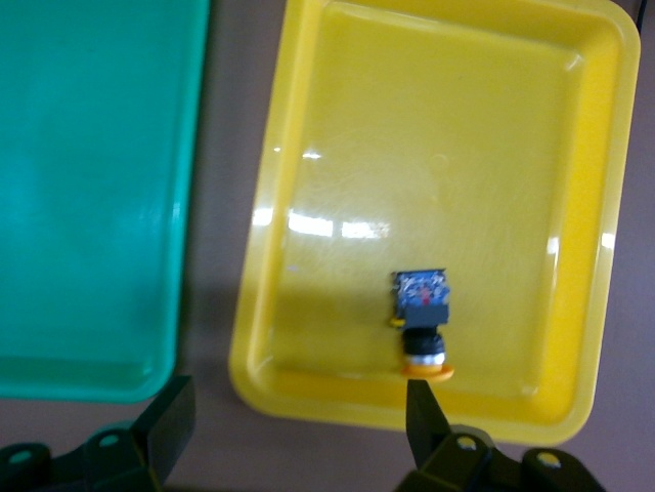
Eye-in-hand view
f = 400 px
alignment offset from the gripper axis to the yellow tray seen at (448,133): Right 11 centimetres, up 13 centimetres
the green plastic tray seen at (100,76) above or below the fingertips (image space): Above
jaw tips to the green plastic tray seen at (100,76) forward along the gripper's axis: 15 centimetres
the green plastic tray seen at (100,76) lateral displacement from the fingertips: Left 16 centimetres
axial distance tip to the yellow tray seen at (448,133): 16 centimetres
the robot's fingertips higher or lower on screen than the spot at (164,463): Higher
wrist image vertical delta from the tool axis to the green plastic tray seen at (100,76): Up 17 centimetres
